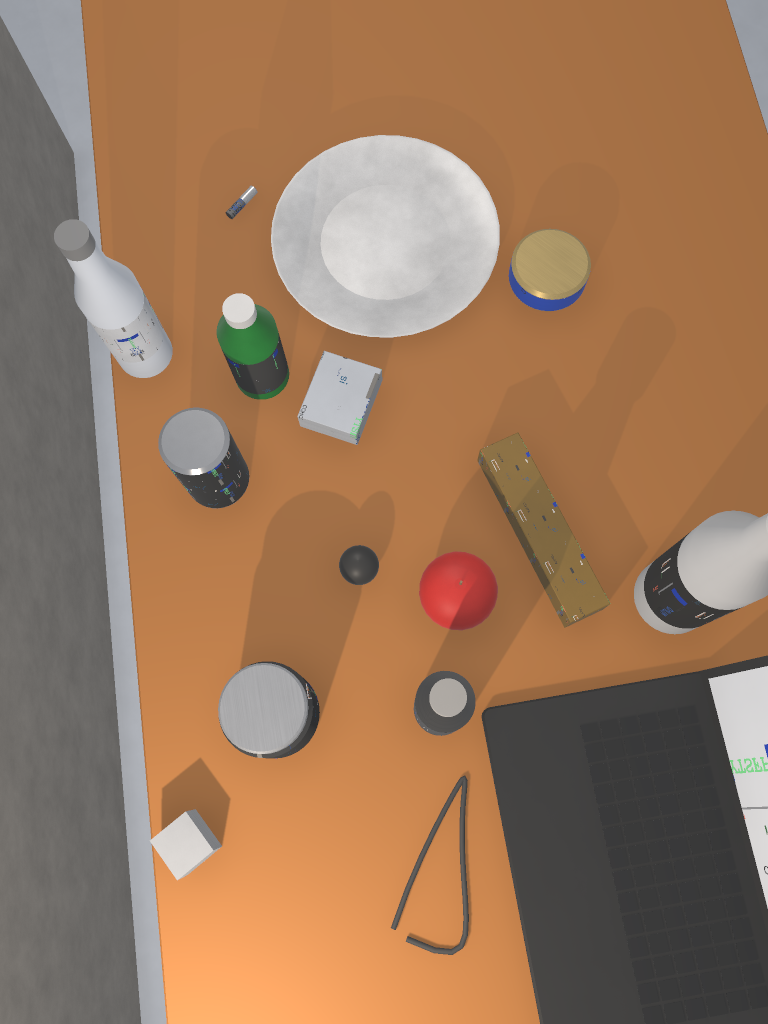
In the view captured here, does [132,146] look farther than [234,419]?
Yes

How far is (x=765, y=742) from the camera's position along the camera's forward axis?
81.3cm

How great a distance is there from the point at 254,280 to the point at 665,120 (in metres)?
0.513

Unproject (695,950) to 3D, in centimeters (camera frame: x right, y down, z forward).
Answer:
(27.9, 39.3, 81.9)

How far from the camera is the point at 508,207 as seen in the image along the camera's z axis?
3.400 feet

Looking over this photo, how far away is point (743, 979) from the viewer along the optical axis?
81.3cm

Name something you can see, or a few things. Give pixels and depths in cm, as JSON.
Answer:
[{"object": "jar", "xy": [268, 710], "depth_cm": 79.8}, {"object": "ball", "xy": [359, 565], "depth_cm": 89.0}]

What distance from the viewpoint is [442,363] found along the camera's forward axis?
987 millimetres

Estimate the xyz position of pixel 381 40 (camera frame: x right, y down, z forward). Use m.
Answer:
(-0.003, -0.567, 1.100)

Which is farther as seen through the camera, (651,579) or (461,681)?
(651,579)

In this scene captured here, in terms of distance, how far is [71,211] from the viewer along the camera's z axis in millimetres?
1976

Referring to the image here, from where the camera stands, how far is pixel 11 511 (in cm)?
137.4

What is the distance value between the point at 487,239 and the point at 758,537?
497 mm

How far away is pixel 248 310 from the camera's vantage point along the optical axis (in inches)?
33.16

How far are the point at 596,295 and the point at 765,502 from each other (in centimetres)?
28.5

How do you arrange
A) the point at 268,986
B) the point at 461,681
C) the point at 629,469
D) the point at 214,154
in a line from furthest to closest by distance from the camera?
the point at 214,154 → the point at 629,469 → the point at 268,986 → the point at 461,681

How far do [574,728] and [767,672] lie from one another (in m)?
0.182

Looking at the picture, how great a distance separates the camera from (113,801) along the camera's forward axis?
1.639m
